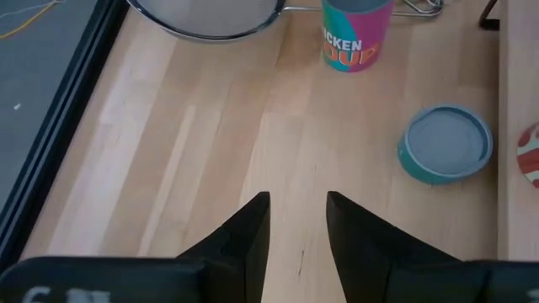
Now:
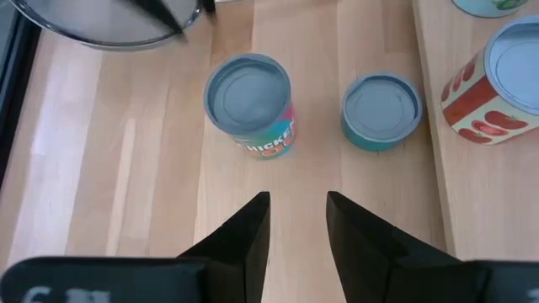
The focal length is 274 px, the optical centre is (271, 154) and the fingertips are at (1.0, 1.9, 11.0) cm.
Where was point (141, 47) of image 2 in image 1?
[216, 41]
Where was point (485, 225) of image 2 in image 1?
out of view
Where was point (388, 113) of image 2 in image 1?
[453, 147]
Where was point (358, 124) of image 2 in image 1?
[417, 152]
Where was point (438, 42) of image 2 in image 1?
[525, 83]
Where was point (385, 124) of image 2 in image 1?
[446, 159]
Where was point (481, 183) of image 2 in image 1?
out of view
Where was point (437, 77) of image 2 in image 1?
[516, 119]
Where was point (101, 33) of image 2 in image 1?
[183, 22]
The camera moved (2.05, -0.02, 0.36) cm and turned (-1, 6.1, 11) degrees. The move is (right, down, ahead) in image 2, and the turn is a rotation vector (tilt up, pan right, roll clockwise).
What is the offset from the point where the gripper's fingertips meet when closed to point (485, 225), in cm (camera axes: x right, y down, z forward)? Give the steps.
Same point in image 1: out of view, so can't triangulate
Estimated depth ≈ 18.5 cm
Right of the camera ≈ 14.7 cm
Down from the camera ≈ 4.9 cm
From the fingertips = (right, down, depth) − fingertips = (14.7, 4.9, 18.5) − (1.0, 1.9, 11.0) = (13.7, 3.0, 7.5) cm
Between the fingers? no
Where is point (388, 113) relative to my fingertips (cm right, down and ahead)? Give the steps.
Same point in image 1: (453, 147)
Lens distortion: small
Without the rotation = (453, 147) rotated by (1, -6.1, -11) degrees = (409, 113)
Disparity in x = 409 − 388 = 21 px
Pixels from centre = 409 − 271 = 138 px
Depth = (focal length × move right − pixels from centre × move ahead) / disparity = (274 × 2.05 − 138 × 0.36) / 21 = (561.7 − 49.68) / 21 = 512.02 / 21 = 24.4 cm
Right of the camera = (x − centre x) × depth / focal length = (388 − 271) × 24.4 / 274 = 10.4 cm
Down from the camera = (y − centre y) × depth / focal length = (113 − 154) × 24.4 / 274 = -3.7 cm
From the fingertips = (right, down, depth) − fingertips = (10.4, -3.7, 24.4) − (1.0, 1.9, 11.0) = (9.4, -5.6, 13.4) cm
Between the fingers? no
